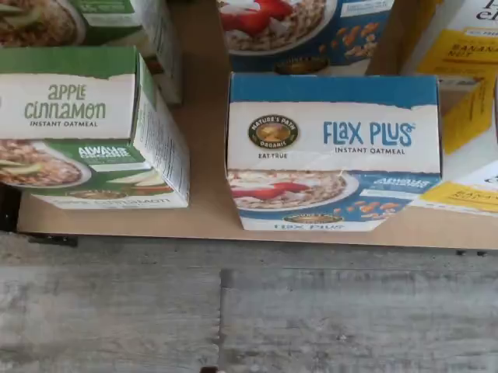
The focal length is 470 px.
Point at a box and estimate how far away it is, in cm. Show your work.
Position in the image: (331, 153)
Edges: (227, 151), (439, 154)
Size in pixels = sqrt((439 - 227)^2 + (154 - 151)^2) = 212 px
Actual size ≈ 12.2 cm
Depth = focal length * actual size / size in pixels = 470 * 12.2 / 212 = 27.0 cm
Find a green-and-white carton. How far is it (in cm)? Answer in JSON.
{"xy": [138, 23], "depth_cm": 34.7}
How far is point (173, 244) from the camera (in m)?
0.550
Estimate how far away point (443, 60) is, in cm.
42.3
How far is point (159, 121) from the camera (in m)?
0.339
